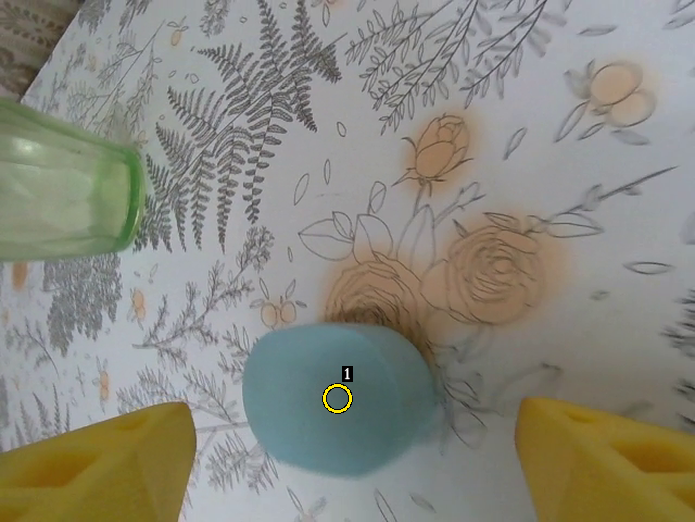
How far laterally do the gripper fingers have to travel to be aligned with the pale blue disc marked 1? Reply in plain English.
Something like 0.5 cm left.
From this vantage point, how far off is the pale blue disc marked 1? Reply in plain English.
11.1 cm.
